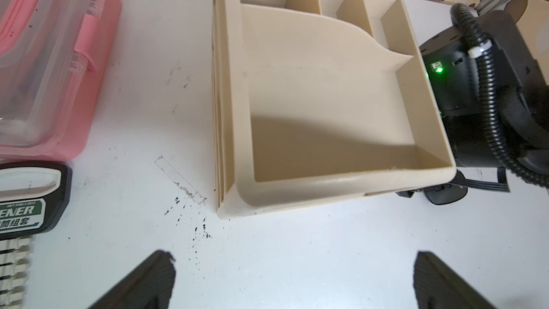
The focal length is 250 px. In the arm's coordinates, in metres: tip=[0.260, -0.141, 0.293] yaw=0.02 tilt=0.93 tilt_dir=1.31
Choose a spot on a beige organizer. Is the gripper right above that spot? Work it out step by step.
Beige organizer: at (329, 129)
Going straight down, the gripper lands at: (223, 246)
Error right in the image ≈ 0.046 m
Error up in the image ≈ 0.077 m
Image right, in the arm's axes = (cos(yaw), sin(yaw)) = (cos(0.02), sin(0.02)) = (1.000, 0.020)
Image up, in the arm's axes = (-sin(yaw), cos(yaw)) = (-0.020, 1.000)
Move = error right * image right + error up * image up = 0.046 * (1.000, 0.020) + 0.077 * (-0.020, 1.000) = (0.044, 0.078) m
Target = tip + move = (0.260, -0.141) + (0.044, 0.078) = (0.304, -0.063) m
Distance to move = sqrt(0.044^2 + 0.078^2) = 0.090 m
Lined up (within 0.02 m)? 0.090 >= 0.02, so no
